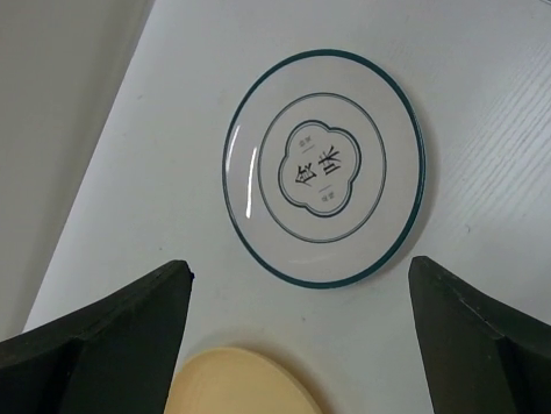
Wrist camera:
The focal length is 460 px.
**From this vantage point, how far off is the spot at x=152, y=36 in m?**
0.483 m

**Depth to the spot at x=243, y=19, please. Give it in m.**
0.410 m

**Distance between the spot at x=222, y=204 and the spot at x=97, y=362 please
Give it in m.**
0.343 m

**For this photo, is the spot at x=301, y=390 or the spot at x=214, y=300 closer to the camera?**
the spot at x=301, y=390

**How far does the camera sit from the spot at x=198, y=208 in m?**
0.450 m

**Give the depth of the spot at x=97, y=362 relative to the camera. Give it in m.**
0.090 m

